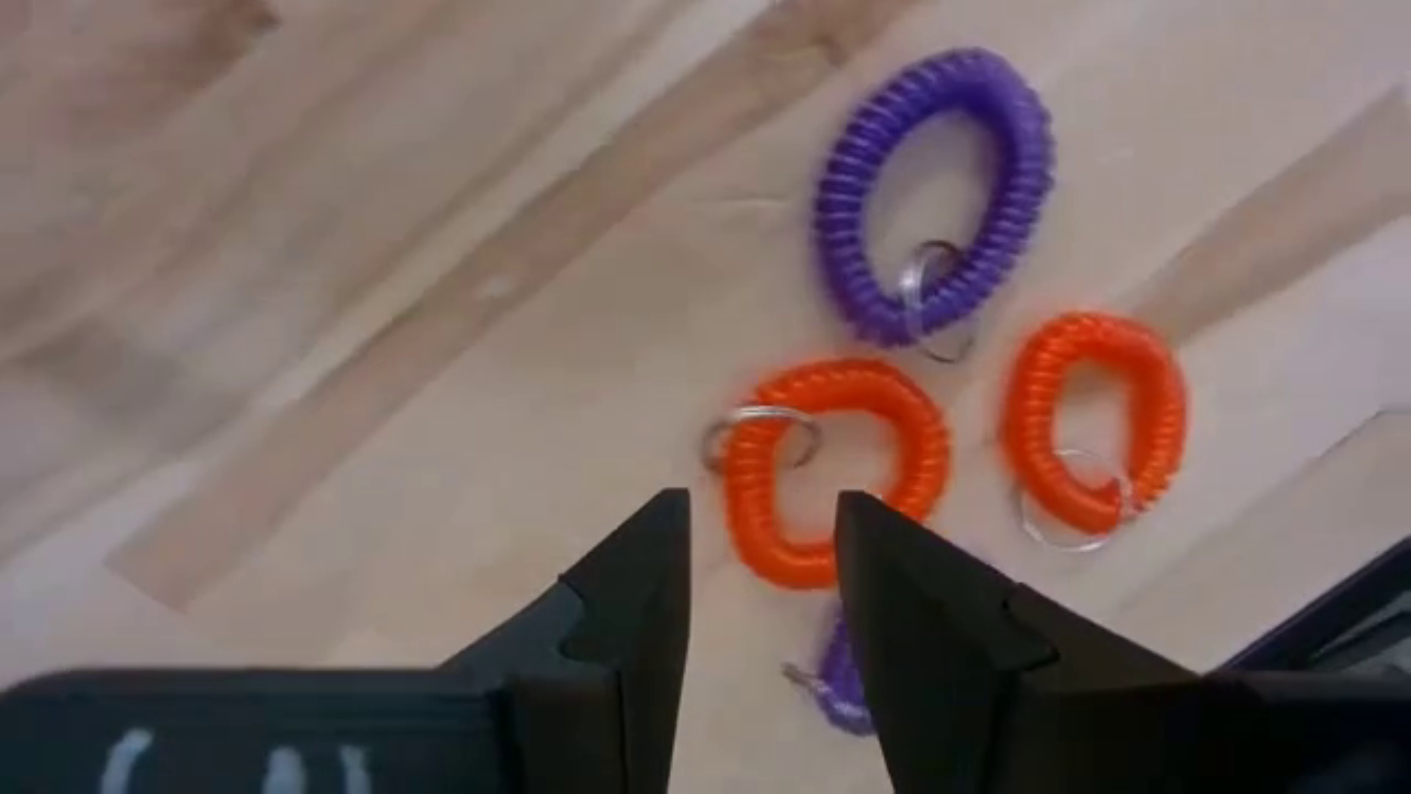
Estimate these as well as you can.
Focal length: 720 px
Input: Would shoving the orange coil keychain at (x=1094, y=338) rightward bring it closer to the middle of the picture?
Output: No
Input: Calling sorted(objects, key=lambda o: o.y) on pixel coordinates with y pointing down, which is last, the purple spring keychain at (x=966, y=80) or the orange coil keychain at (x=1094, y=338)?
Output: The orange coil keychain
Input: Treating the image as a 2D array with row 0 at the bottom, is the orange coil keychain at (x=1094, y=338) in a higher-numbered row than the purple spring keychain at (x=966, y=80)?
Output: No
